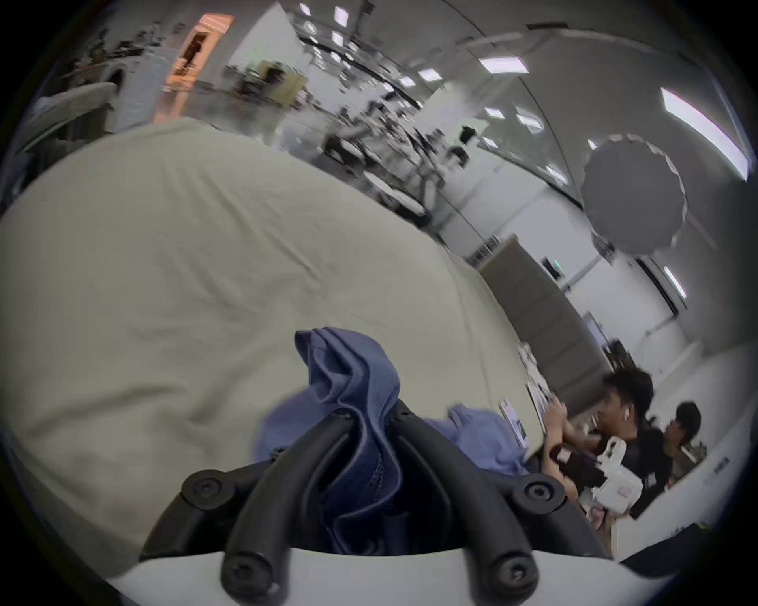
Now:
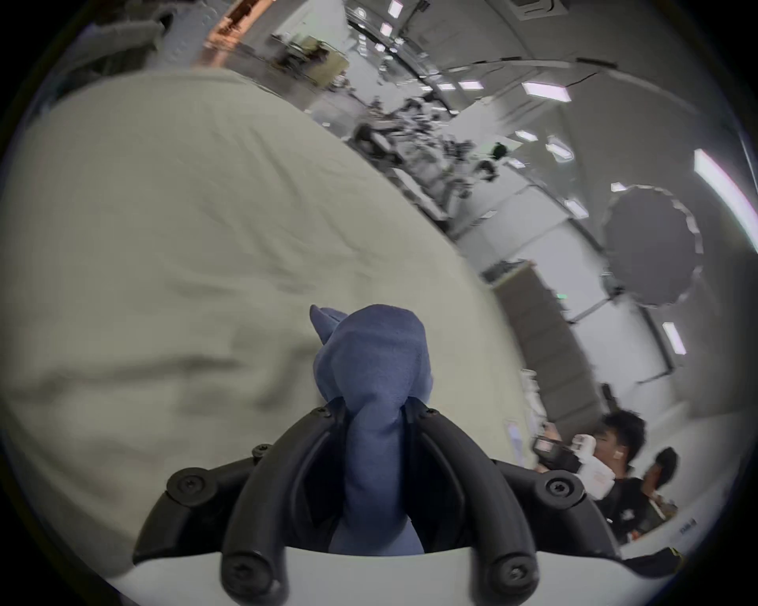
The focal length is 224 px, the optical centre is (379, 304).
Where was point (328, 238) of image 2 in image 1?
[276, 263]
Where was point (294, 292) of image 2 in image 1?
[242, 322]
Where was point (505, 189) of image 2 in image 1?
[481, 169]
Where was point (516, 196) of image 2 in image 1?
[493, 175]
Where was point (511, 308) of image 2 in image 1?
[502, 287]
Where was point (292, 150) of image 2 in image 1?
[240, 184]
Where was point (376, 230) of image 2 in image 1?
[331, 242]
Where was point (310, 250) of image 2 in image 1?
[257, 279]
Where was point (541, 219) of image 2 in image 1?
[521, 192]
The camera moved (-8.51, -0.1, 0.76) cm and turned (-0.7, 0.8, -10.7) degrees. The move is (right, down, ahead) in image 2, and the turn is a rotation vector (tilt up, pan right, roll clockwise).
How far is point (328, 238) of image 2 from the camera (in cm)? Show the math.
Same point in image 1: (276, 263)
Lens distortion: too large to triangulate
Estimated depth ≈ 35.0 cm
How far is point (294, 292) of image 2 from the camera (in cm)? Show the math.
Same point in image 1: (242, 322)
Lens distortion: too large to triangulate
Estimated depth ≈ 24.7 cm
